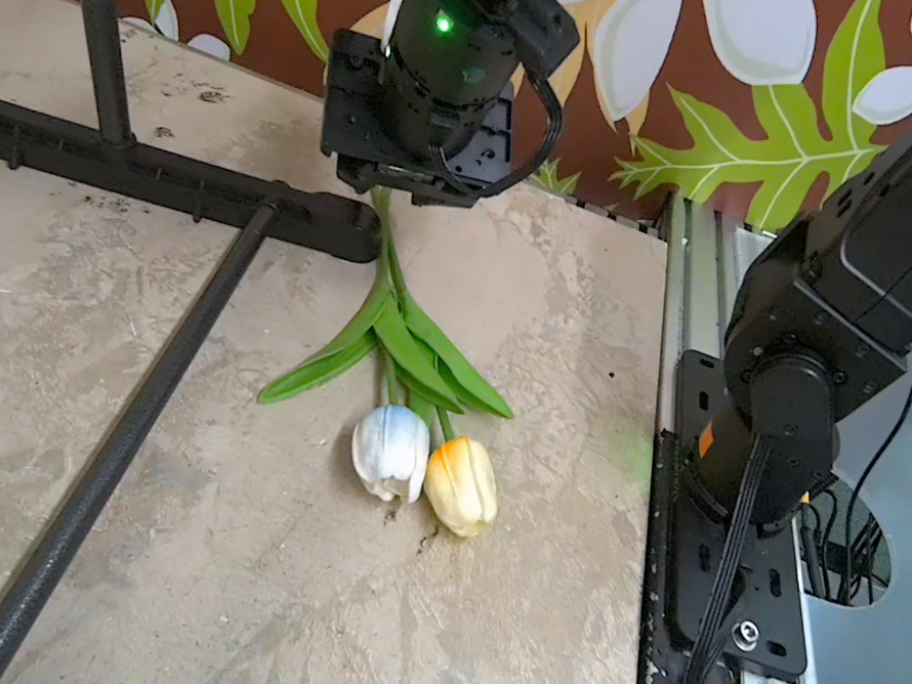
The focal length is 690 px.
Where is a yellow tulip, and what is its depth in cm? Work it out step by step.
Pixel: (460, 483)
Endpoints: (442, 445), (485, 527)
Apparent size = sqrt((485 - 442)^2 + (527 - 445)^2) = 93 px
True size ≈ 4.2 cm
Depth = focal length * true size / apparent size = 690 * 4.2 / 93 = 31.2 cm
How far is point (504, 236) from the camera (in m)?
0.515
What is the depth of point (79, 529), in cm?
27.8
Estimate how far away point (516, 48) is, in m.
0.284
